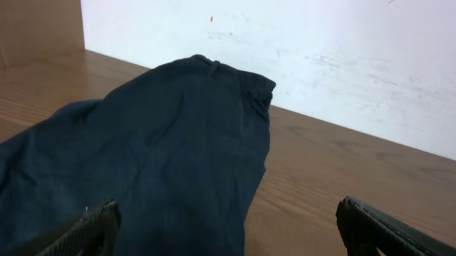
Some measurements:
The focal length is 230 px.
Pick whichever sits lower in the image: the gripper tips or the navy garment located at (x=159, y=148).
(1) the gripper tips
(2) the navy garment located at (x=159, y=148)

1

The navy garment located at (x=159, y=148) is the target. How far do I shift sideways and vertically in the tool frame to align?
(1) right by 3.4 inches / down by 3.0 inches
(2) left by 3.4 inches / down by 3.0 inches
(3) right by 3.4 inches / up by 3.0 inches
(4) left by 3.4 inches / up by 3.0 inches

2

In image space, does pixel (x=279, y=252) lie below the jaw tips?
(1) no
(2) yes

2

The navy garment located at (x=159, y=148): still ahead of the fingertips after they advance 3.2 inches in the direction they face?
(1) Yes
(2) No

1

